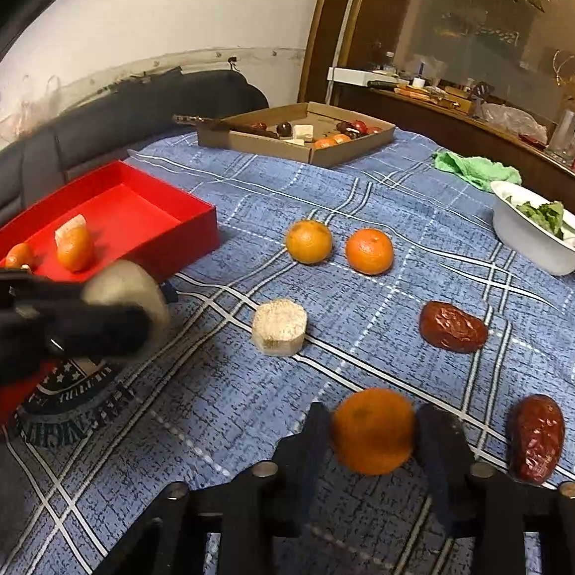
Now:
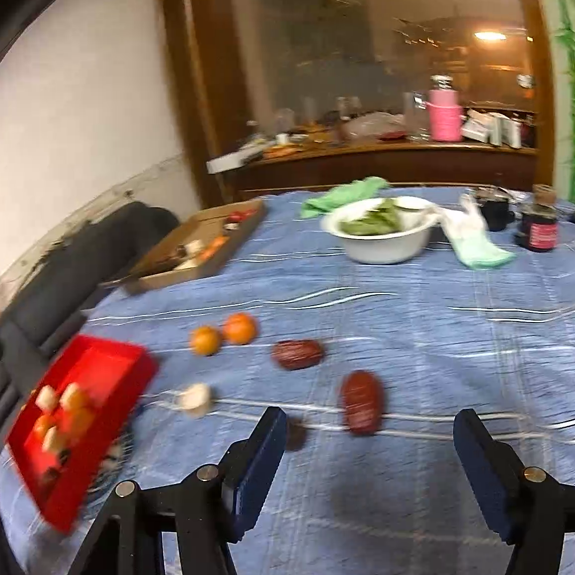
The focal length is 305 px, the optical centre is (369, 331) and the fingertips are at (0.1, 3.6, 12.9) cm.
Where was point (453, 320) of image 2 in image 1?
out of view
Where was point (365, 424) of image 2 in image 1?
[542, 473]
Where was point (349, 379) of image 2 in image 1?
[542, 406]
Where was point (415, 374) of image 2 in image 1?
out of view
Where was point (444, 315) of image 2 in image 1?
out of view
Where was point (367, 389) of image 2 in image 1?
[557, 429]
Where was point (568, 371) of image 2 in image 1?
out of view
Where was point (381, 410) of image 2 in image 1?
[557, 459]
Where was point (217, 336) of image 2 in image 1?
[329, 245]
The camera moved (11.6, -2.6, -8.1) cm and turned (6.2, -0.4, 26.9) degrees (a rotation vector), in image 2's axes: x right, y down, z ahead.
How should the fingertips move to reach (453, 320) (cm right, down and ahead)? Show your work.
Match in image 1: out of view, so can't triangulate
Depth by eye ≈ 26.7 cm
Right of the camera ≈ 7.6 cm
Down from the camera ≈ -1.0 cm
From the fingertips = (right, down, depth) − fingertips = (7.6, -1.0, 26.7) − (0.1, 3.6, 12.9) = (7.5, -4.6, 13.8) cm
Between the fingers? no
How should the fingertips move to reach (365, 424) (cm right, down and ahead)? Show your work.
Match in image 1: (542, 473)
Lens distortion: too large to triangulate
Depth by eye ≈ 19.6 cm
Right of the camera = (x − centre x) × depth ÷ focal length = (365 − 369) × 19.6 ÷ 305 = -0.3 cm
Down from the camera = (y − centre y) × depth ÷ focal length = (424 − 331) × 19.6 ÷ 305 = 6.0 cm
From the fingertips = (right, down, depth) − fingertips = (-0.3, 6.0, 19.6) − (0.1, 3.6, 12.9) = (-0.4, 2.4, 6.7) cm
Between the fingers? no
